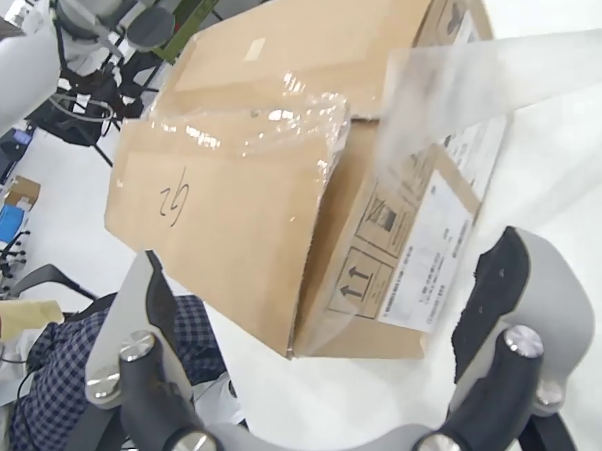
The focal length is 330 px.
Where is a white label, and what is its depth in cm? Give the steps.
Location: (442, 229)
Edges: (404, 327), (455, 193)
Size in the image = sqrt((455 - 404)^2 + (327 - 193)^2) = 143 px
Real size: about 10.0 cm
Depth = focal length * real size / size in the image = 330 * 10.0 / 143 = 23.1 cm
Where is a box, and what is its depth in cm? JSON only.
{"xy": [323, 265], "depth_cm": 15.6}
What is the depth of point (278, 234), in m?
0.166
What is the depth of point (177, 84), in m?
0.335
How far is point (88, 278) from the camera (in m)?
2.219
